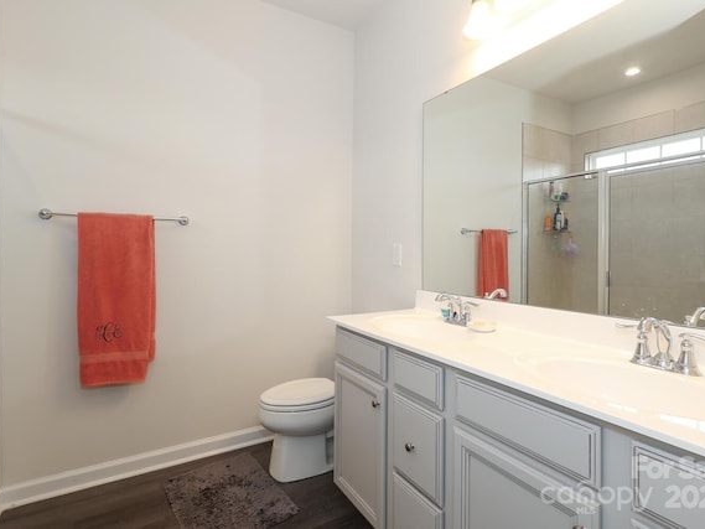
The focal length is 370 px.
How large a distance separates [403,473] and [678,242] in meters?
1.14

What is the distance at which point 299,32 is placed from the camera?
2.40 meters

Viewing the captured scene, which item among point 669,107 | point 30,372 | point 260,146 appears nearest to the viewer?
point 669,107

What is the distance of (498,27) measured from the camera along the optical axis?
1.58 m

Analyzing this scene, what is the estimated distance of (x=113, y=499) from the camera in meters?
1.79

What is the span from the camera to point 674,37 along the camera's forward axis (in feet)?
3.53

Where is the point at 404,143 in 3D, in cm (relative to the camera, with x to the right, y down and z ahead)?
(30, -70, 212)

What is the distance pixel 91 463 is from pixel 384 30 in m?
2.90

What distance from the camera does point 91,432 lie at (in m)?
1.92

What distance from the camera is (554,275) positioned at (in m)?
1.38

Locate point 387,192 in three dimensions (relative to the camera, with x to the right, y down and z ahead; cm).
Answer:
(22, -44, 227)

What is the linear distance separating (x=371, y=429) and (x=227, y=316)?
1.17 m

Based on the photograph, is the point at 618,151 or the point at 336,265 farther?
the point at 336,265

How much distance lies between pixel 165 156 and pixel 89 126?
35 cm

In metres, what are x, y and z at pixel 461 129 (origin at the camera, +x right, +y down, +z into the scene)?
(0.53, -0.66, 1.79)

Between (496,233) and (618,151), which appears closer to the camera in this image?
(618,151)

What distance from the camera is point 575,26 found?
1305 mm

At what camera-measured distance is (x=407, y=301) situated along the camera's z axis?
2.13 m

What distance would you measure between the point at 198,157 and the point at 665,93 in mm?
2102

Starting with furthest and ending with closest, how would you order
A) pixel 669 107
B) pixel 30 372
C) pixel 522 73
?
pixel 30 372 → pixel 522 73 → pixel 669 107

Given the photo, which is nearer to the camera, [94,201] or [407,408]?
[407,408]

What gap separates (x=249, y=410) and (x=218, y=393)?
228 millimetres

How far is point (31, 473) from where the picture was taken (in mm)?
1809
